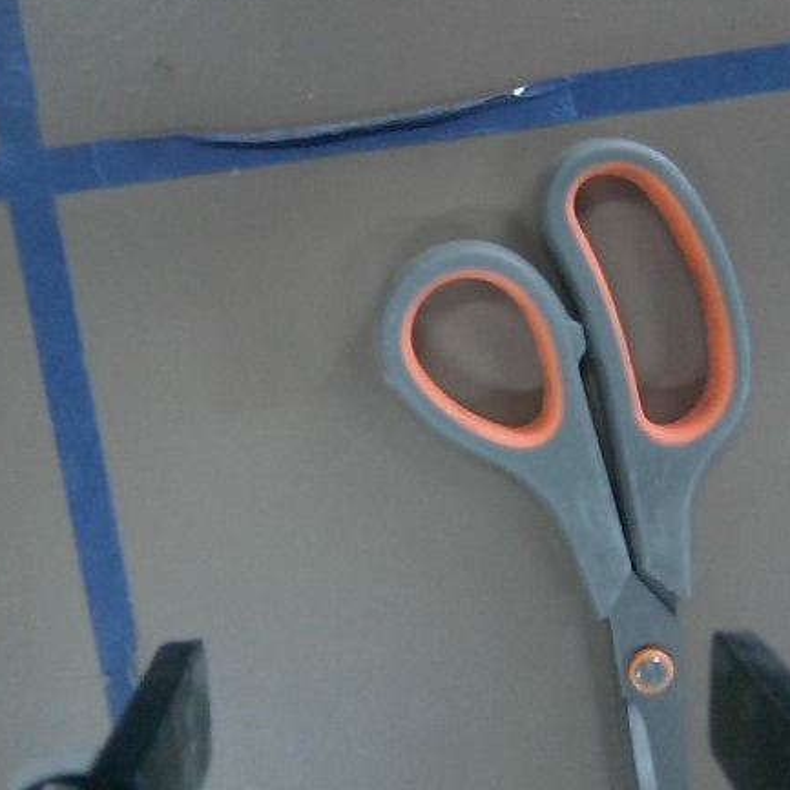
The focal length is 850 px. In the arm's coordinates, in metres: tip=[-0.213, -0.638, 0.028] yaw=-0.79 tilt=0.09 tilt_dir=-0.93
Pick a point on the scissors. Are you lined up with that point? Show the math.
Scissors: at (615, 471)
Spot straight below the gripper: (428, 581)
Gap right in the image ≈ 0.043 m
Gap up in the image ≈ 0.026 m
Image right, in the arm's axes = (cos(yaw), sin(yaw)) = (cos(-0.79), sin(-0.79)) = (0.704, -0.710)
Image up, in the arm's axes = (-sin(yaw), cos(yaw)) = (0.710, 0.704)
Move = gap right · image right + gap up · image up = 0.043 · (0.704, -0.710) + 0.026 · (0.710, 0.704) = (0.049, -0.012) m
New position = tip + move = (-0.213, -0.638) + (0.049, -0.012) = (-0.164, -0.650) m
Length of the move = √(0.049² + (-0.012)²) = 0.050 m
Lined up (within 0.02 m)? 0.050 ≥ 0.02, so no
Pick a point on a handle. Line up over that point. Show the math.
Handle: at (661, 457)
Spot straight below the gripper: (428, 581)
Gap right in the image ≈ 0.052 m
Gap up in the image ≈ 0.030 m
Image right, in the arm's axes = (cos(yaw), sin(yaw)) = (cos(-0.79), sin(-0.79)) = (0.704, -0.710)
Image up, in the arm's axes = (-sin(yaw), cos(yaw)) = (0.710, 0.704)
Move = gap right · image right + gap up · image up = 0.052 · (0.704, -0.710) + 0.030 · (0.710, 0.704) = (0.058, -0.016) m
New position = tip + move = (-0.213, -0.638) + (0.058, -0.016) = (-0.155, -0.654) m
Length of the move = √(0.058² + (-0.016)²) = 0.060 m
Lined up before the move (within 0.02 m)? 0.060 ≥ 0.02, so no
